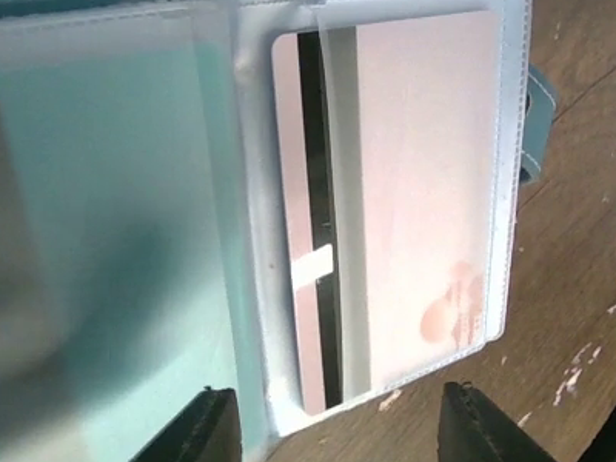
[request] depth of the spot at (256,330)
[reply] About 121 millimetres
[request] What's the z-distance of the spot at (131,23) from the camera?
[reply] About 88 millimetres
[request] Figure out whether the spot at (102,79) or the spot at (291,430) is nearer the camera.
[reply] The spot at (102,79)
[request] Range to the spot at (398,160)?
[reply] About 126 millimetres
